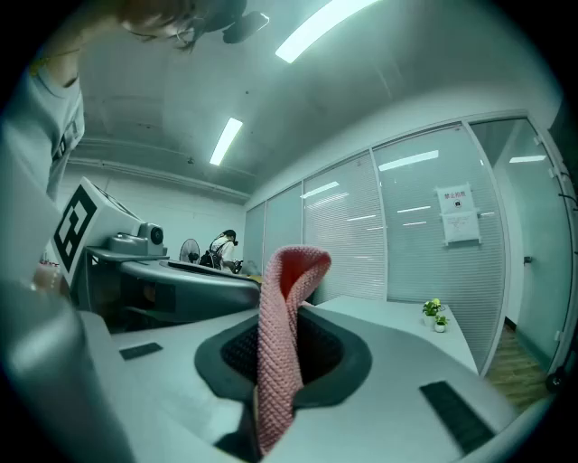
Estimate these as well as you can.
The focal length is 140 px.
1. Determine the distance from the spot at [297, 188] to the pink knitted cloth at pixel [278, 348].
About 7.1 ft
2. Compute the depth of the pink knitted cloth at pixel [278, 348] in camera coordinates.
About 0.2 ft
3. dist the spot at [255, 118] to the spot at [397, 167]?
About 7.7 ft
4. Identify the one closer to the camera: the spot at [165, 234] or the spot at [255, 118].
The spot at [255, 118]
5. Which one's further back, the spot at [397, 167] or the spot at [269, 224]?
The spot at [269, 224]
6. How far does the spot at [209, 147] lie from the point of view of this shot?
About 7.6 ft
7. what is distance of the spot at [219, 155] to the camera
About 6.4 ft
